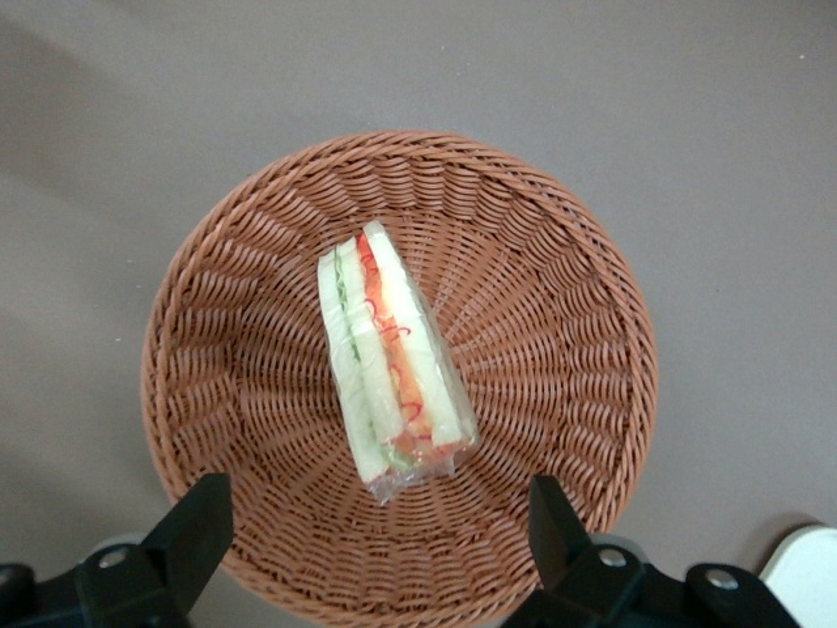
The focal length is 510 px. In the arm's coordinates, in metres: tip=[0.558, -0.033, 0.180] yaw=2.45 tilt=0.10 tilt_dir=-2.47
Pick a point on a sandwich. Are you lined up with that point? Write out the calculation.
Sandwich: pixel (392, 360)
Where the gripper would land: (390, 438)
Offset right in the image ≈ 0.001 m
Offset up in the image ≈ 0.029 m
Image right, in the arm's axes = (cos(yaw), sin(yaw)) = (cos(2.45), sin(2.45)) = (-0.770, 0.638)
Image up, in the arm's axes = (-sin(yaw), cos(yaw)) = (-0.638, -0.770)
Move = offset right × image right + offset up × image up = 0.001 × (-0.770, 0.638) + 0.029 × (-0.638, -0.770) = (-0.019, -0.022) m
Goal = tip + move = (0.558, -0.033) + (-0.019, -0.022) = (0.539, -0.055) m
Distance to move = √((-0.019)² + (-0.022)²) = 0.029 m
Lined up (within 0.02 m)? 0.029 ≥ 0.02, so no
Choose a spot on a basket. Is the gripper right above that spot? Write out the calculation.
Basket: pixel (549, 326)
Where the gripper would land: (390, 438)
Offset right in the image ≈ 0.099 m
Offset up in the image ≈ 0.036 m
Image right, in the arm's axes = (cos(yaw), sin(yaw)) = (cos(2.45), sin(2.45)) = (-0.770, 0.638)
Image up, in the arm's axes = (-sin(yaw), cos(yaw)) = (-0.638, -0.770)
Move = offset right × image right + offset up × image up = 0.099 × (-0.770, 0.638) + 0.036 × (-0.638, -0.770) = (-0.099, 0.035) m
Goal = tip + move = (0.558, -0.033) + (-0.099, 0.035) = (0.459, 0.002) m
Distance to move = √((-0.099)² + 0.035²) = 0.105 m
Lined up (within 0.02 m)? 0.105 ≥ 0.02, so no
